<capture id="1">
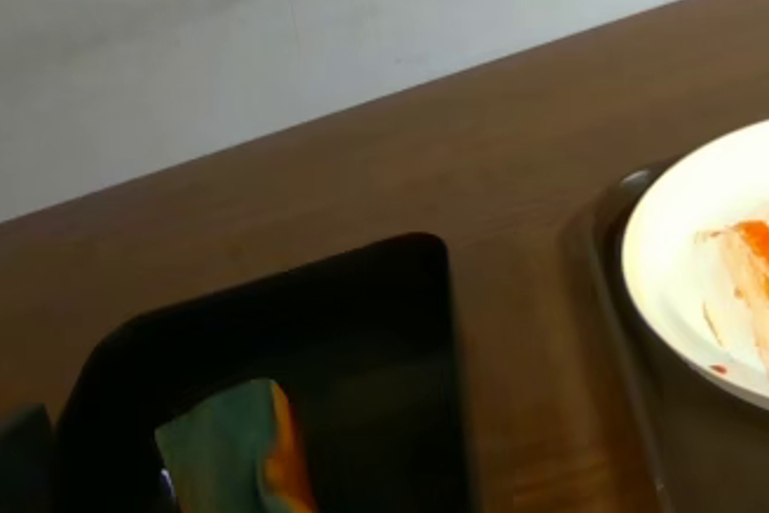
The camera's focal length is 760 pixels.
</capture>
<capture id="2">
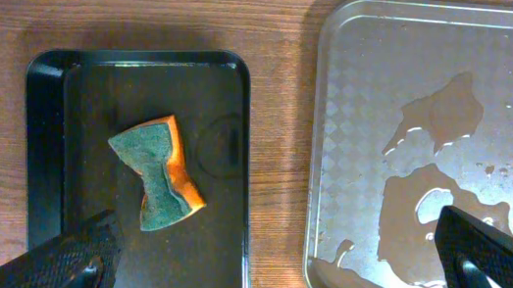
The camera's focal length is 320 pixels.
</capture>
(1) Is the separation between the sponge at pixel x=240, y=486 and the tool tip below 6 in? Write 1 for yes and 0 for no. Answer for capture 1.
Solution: 0
